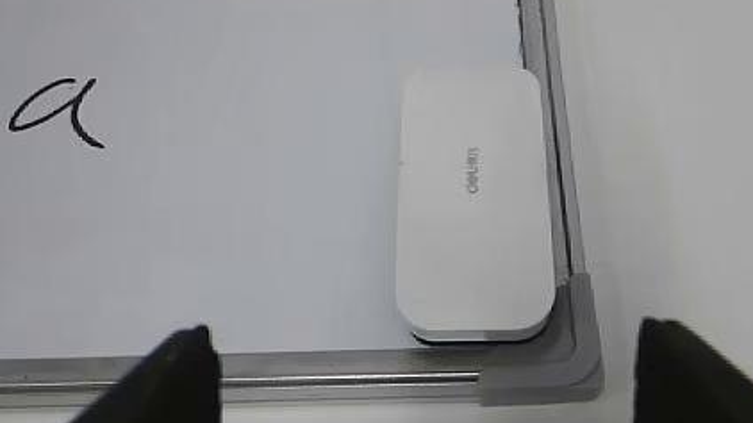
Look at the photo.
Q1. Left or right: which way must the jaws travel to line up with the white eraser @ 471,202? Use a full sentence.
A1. Horizontally, the white eraser @ 471,202 is offset from the gripper to the right.

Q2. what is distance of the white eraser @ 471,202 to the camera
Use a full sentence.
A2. From where the picture was taken, the white eraser @ 471,202 is about 35.3 cm away.

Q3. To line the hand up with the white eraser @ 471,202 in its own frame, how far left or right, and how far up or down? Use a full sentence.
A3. In the gripper's own frame, pointing the fingers straight at the white eraser @ 471,202 calls for a shift of 2.4 cm right and 7.4 cm down.

